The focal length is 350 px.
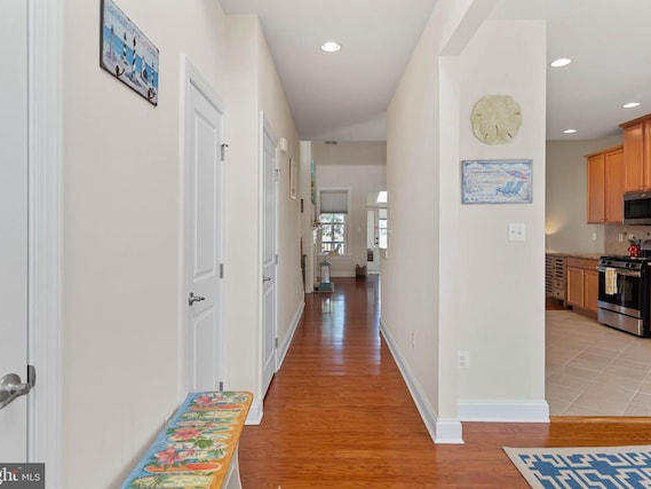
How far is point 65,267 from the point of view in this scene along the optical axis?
3.24 ft

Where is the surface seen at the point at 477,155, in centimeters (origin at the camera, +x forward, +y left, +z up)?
(248, -108, 63)

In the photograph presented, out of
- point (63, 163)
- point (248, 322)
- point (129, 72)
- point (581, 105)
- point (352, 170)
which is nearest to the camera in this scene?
point (63, 163)

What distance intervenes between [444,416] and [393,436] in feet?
1.16

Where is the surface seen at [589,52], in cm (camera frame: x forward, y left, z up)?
(299, -227, 165)

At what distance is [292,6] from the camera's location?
2429 mm

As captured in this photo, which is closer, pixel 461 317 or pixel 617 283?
pixel 461 317

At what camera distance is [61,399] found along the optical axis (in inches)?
37.9

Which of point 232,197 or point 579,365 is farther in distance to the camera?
point 579,365

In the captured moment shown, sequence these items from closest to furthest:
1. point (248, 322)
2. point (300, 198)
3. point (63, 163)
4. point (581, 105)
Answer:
point (63, 163)
point (248, 322)
point (581, 105)
point (300, 198)

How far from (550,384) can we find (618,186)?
3.75 meters

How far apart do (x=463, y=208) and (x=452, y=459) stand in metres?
1.59

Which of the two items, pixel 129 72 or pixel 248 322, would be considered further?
pixel 248 322

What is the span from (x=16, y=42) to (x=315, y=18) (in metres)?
2.17

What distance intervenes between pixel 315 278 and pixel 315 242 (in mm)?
899

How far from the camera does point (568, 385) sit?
2989mm

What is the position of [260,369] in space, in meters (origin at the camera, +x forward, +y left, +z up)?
(2.52, 0.46, -0.89)

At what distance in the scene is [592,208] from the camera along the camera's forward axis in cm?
560

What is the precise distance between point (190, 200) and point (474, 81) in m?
2.08

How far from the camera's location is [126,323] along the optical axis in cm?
128

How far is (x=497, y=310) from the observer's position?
2.49m

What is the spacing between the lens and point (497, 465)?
78.0 inches

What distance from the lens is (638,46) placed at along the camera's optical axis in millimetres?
2907
